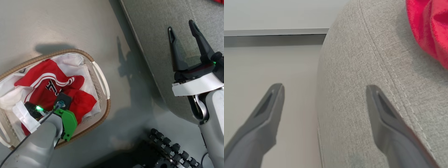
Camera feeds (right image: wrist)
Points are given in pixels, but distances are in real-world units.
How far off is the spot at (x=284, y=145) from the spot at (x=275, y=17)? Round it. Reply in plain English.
The estimated distance from the spot at (x=284, y=145) to the spot at (x=275, y=17) is 34 centimetres.

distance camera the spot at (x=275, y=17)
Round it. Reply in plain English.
In this image, the depth of the spot at (x=275, y=17) is roughly 55 centimetres.

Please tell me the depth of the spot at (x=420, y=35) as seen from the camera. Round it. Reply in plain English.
The range from the camera to the spot at (x=420, y=35) is 16 centimetres.

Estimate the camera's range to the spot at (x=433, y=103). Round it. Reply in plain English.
The camera sees the spot at (x=433, y=103) at a depth of 15 centimetres.

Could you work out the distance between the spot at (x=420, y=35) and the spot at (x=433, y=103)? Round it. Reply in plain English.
The distance of the spot at (x=420, y=35) from the spot at (x=433, y=103) is about 5 centimetres.

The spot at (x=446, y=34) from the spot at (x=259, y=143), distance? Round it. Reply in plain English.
Measured point to point, the spot at (x=446, y=34) and the spot at (x=259, y=143) are 13 centimetres apart.

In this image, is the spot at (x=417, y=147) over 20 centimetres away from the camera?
no

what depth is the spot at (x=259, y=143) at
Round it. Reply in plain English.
Seen from the camera, the spot at (x=259, y=143) lies at a depth of 8 centimetres.

